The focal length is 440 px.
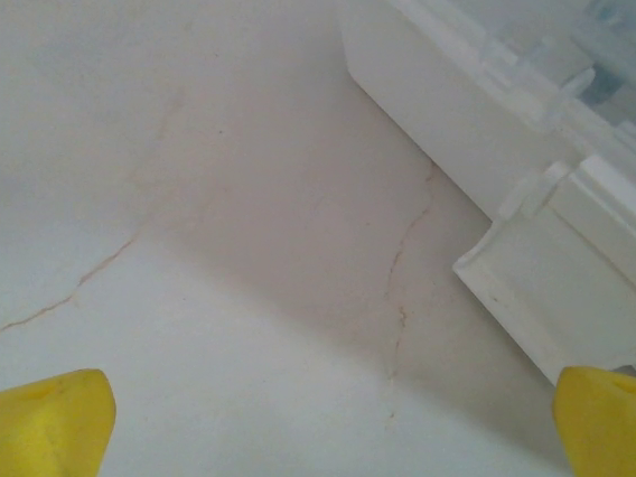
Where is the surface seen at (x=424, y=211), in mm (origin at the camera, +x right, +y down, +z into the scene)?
(39, -10, 158)

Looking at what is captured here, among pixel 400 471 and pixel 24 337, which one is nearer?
pixel 400 471

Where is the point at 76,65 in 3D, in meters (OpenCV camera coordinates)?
(-0.118, -0.085, 0.213)

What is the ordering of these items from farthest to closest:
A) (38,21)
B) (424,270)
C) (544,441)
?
(38,21)
(424,270)
(544,441)

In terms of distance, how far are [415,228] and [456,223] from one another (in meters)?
0.01

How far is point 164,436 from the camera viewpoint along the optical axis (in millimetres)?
145

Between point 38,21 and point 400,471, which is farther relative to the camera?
point 38,21

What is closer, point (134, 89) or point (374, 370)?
point (374, 370)

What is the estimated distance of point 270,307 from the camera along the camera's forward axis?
6.09 inches

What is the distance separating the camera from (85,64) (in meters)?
0.21

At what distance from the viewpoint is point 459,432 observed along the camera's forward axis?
13.2cm

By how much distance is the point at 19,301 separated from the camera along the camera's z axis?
17.1 cm

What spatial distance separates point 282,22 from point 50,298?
0.15m

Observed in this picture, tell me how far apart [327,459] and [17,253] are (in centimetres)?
14.6

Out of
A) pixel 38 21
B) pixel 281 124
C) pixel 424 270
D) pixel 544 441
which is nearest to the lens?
pixel 544 441

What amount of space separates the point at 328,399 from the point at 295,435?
0.049 ft

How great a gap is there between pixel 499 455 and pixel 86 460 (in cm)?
10.8

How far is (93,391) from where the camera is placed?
9.0 centimetres

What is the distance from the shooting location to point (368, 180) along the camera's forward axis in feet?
0.55

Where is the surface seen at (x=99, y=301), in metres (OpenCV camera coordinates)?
(-0.082, 0.024, 0.166)

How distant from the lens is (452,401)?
0.444ft

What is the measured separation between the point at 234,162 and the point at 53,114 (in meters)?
0.10

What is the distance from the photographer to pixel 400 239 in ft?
0.51
